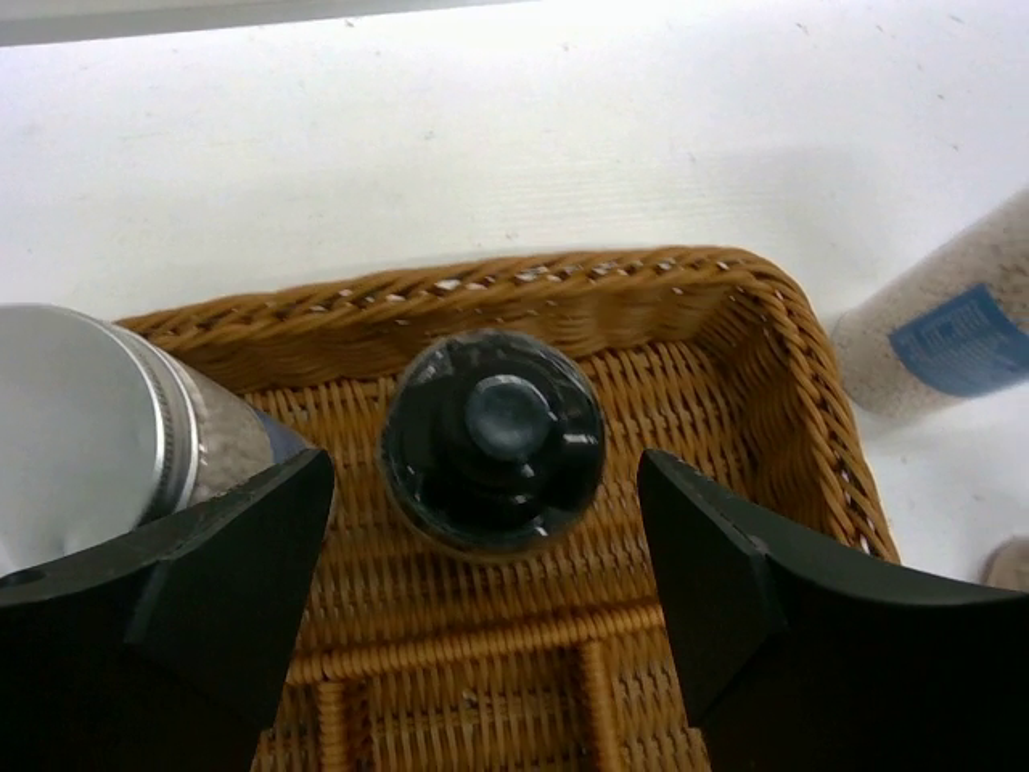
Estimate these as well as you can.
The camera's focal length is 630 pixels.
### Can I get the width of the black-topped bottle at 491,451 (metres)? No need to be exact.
Roughly 0.05 m

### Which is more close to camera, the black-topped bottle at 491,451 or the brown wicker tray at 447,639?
The black-topped bottle

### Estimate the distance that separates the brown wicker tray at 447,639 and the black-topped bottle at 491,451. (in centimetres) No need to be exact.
Roughly 9 cm

